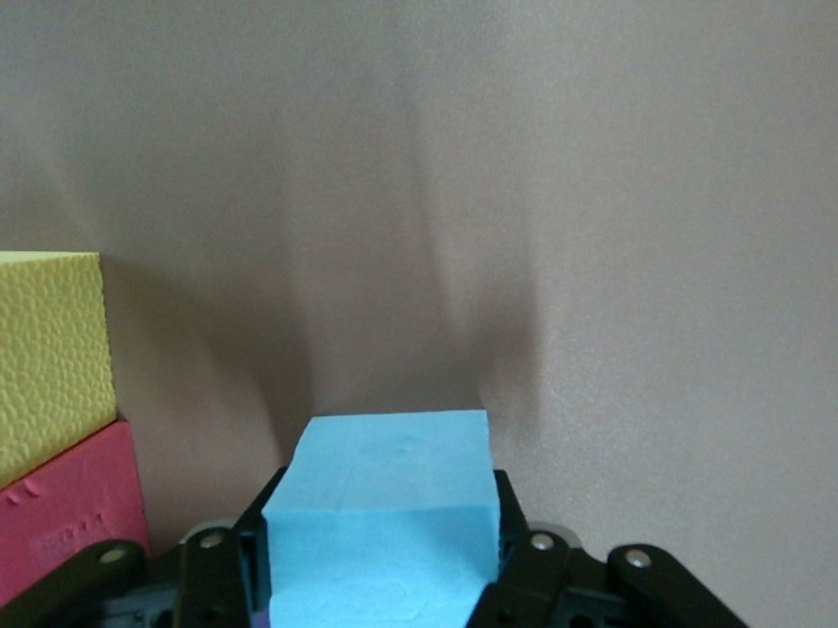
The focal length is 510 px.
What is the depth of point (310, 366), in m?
0.17
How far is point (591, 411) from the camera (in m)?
0.17
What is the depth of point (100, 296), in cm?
17.2
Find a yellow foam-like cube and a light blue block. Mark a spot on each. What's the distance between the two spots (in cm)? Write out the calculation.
Yellow foam-like cube: pixel (56, 380), depth ≈ 15.4 cm
Light blue block: pixel (382, 513), depth ≈ 12.0 cm
Offset across the image ≈ 10.6 cm
Depth offset = 15.4 − 12.0 = 3.4 cm
Straight-line distance = √(offset across the image² + depth offset²) = √(10.6² + 3.4²) = 11.1 cm
